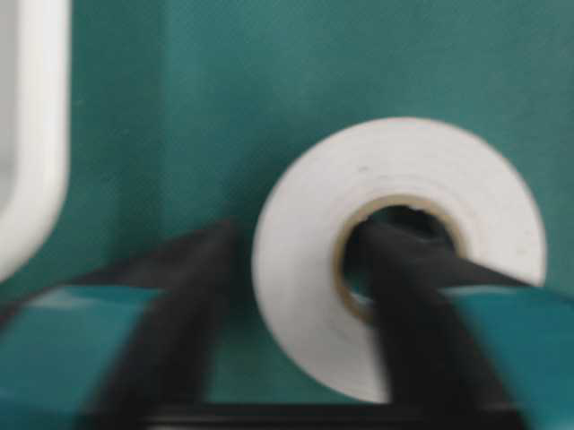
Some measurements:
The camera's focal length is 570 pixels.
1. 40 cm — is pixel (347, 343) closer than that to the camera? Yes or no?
Yes
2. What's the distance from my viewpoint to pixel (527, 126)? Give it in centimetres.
16.4 cm
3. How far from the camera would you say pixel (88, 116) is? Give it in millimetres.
162 mm
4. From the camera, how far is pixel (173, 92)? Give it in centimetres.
16.2 cm
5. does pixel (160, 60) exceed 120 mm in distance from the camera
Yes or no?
Yes
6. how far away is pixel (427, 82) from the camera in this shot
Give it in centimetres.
16.2 cm
